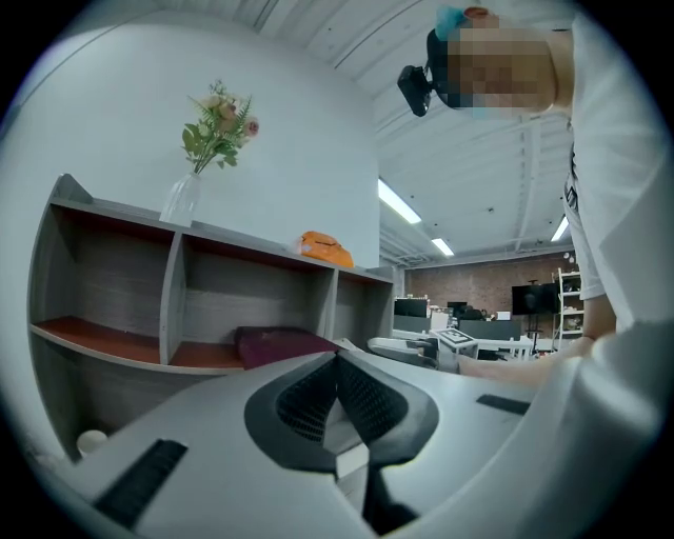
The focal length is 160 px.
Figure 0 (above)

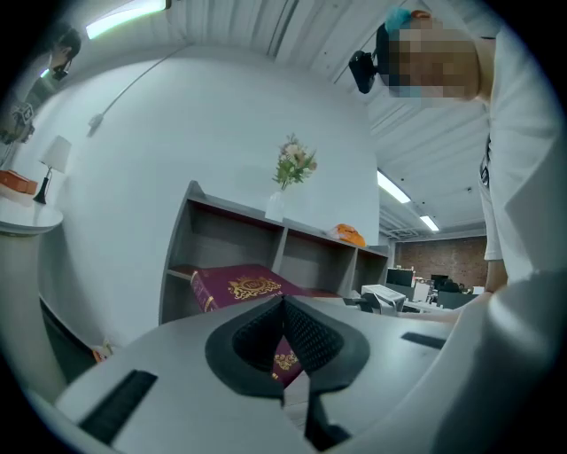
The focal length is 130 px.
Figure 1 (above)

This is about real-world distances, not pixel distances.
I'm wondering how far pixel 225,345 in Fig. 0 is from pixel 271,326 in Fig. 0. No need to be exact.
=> 0.12 meters
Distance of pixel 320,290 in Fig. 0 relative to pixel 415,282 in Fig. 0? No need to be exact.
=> 5.22 meters
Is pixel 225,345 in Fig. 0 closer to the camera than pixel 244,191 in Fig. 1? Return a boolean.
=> True
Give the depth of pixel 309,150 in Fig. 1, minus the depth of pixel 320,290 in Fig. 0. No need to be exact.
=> 0.27 meters
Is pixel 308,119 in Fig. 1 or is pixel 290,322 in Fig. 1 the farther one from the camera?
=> Pixel 308,119 in Fig. 1
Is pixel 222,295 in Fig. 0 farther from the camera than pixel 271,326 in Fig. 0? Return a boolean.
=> False
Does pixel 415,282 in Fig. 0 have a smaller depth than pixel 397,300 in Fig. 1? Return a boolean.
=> False
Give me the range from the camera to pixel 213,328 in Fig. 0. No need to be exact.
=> 0.30 meters
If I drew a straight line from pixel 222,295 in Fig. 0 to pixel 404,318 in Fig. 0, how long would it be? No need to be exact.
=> 2.43 meters
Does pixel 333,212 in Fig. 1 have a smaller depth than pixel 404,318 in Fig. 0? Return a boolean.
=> True
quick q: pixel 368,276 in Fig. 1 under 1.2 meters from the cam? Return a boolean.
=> True
